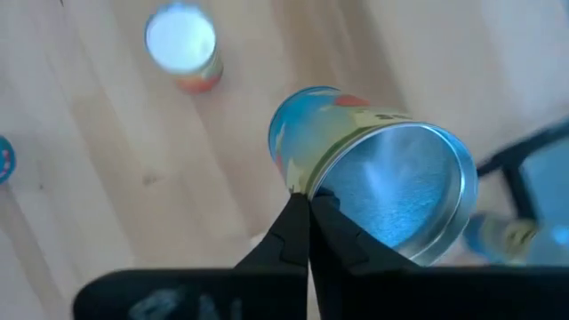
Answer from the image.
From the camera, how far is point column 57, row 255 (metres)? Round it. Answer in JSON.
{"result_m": 0.35}
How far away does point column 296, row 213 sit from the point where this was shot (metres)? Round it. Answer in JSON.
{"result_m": 0.08}
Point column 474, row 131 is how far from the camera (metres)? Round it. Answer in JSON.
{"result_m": 0.43}
